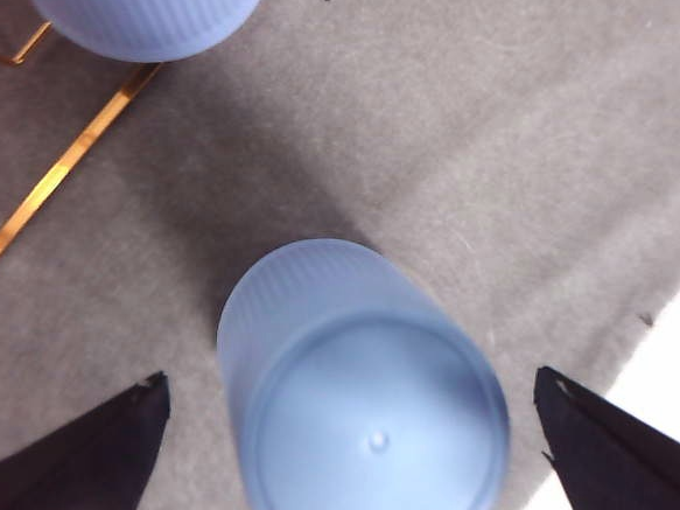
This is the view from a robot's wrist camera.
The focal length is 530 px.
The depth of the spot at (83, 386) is 225 millimeters.
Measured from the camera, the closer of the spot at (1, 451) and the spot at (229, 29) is the spot at (229, 29).
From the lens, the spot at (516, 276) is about 247 millimeters away.
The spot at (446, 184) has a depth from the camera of 242 millimeters.
